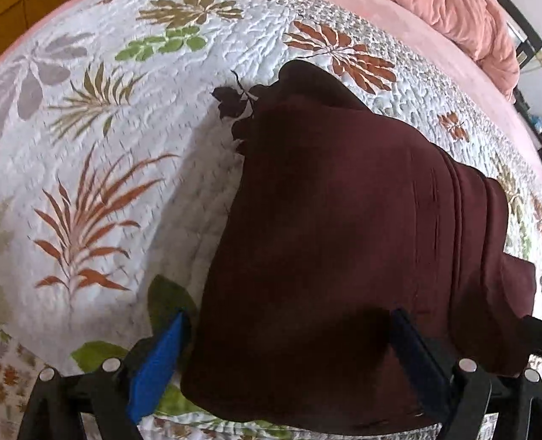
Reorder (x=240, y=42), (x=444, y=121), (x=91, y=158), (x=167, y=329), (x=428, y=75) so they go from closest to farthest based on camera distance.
(x=167, y=329), (x=91, y=158), (x=240, y=42), (x=444, y=121), (x=428, y=75)

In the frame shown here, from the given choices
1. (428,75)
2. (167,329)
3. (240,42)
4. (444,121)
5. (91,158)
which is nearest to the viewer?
(167,329)

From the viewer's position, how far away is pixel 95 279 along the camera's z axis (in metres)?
0.116

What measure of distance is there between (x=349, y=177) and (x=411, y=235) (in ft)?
0.150

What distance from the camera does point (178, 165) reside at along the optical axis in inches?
6.10

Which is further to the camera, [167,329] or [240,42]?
[240,42]

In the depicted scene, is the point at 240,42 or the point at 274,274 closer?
the point at 274,274

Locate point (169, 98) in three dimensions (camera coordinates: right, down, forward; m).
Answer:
(-0.077, -0.093, 0.172)

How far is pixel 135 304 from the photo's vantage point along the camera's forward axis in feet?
0.388

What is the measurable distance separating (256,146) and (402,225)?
8.6 centimetres

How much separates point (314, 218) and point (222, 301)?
53 millimetres

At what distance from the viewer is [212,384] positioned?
0.091 metres

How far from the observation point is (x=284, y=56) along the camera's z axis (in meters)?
0.233

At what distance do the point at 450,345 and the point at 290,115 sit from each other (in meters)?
0.162

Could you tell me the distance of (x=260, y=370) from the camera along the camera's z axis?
9.2 cm

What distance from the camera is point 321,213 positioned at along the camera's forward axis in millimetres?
112

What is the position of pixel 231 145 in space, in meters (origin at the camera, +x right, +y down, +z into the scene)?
(-0.027, -0.051, 0.171)

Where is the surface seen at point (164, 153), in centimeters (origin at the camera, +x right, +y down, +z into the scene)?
(-6.9, -4.4, 15.5)

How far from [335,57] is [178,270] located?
0.290m

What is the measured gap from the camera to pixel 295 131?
12.4 cm

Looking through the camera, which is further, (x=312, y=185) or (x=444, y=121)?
(x=444, y=121)

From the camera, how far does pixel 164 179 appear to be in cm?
14.9
